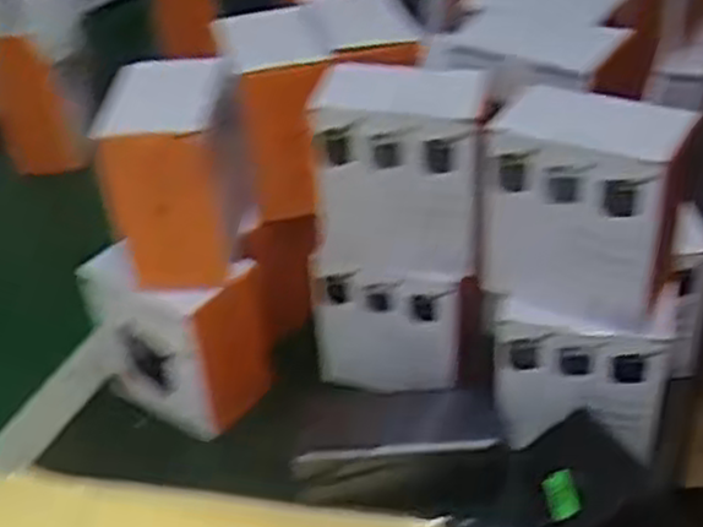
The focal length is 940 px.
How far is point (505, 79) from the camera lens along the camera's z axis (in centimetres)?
57.4

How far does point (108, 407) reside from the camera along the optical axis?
2.209ft

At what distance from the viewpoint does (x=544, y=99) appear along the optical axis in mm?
535

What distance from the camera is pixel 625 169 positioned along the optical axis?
48.5 centimetres

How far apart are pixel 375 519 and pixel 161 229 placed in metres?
0.218

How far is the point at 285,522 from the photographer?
1.880 feet

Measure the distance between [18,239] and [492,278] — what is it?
1.595 ft

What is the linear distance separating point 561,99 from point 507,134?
0.044 m

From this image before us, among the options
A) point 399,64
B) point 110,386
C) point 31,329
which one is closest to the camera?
point 399,64

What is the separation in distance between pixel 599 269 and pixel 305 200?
0.676ft

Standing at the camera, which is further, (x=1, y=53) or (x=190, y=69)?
(x=1, y=53)

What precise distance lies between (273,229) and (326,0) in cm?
17.6

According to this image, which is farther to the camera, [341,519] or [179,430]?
[179,430]

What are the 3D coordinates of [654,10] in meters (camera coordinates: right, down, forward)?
(0.234, -0.195, 0.728)

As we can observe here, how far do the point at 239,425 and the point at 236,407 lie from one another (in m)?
0.028

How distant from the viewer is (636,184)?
1.594ft

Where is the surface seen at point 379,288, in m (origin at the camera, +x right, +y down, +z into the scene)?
(0.018, 0.016, 0.612)

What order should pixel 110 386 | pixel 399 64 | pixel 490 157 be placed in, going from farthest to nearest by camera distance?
1. pixel 110 386
2. pixel 399 64
3. pixel 490 157

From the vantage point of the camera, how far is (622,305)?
0.542 metres

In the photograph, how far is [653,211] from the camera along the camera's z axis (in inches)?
19.45

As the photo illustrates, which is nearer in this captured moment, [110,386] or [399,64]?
[399,64]

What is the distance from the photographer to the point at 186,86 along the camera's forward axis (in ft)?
2.016

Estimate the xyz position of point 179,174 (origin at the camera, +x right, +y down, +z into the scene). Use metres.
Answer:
(-0.099, -0.051, 0.546)
